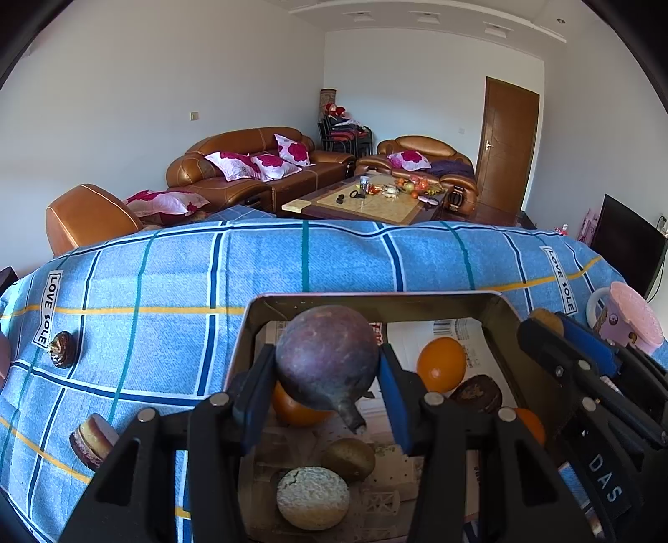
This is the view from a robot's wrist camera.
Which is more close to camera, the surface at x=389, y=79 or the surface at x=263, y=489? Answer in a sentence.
Pretty sure it's the surface at x=263, y=489.
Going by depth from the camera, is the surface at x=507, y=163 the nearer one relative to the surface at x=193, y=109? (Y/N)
N.
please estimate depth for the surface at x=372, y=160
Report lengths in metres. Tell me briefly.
2.9 meters or so.
